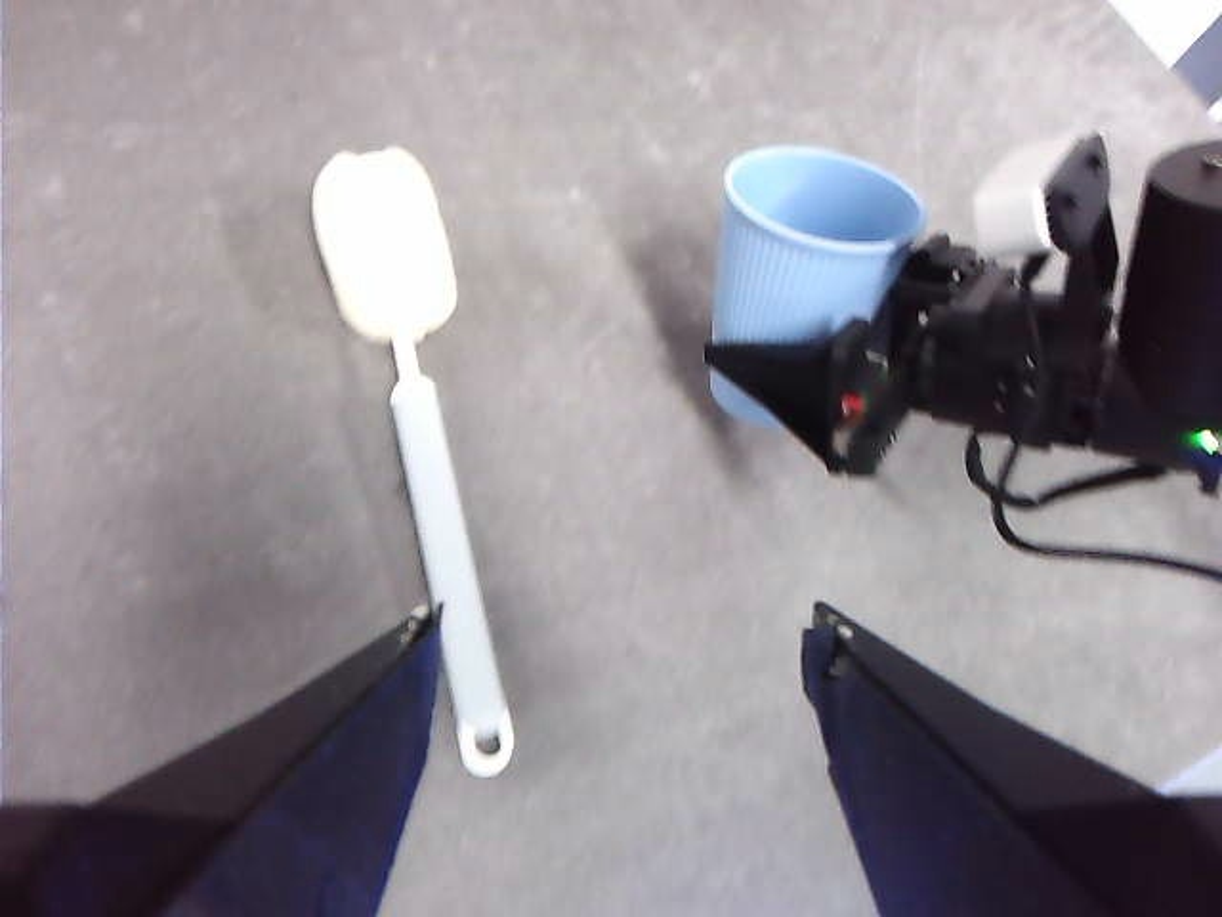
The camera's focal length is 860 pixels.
Prompt: What's the handle's width?
Response: 19 mm

Prompt: What would a ruler say the handle is, lengthwise?
Response: 170 mm

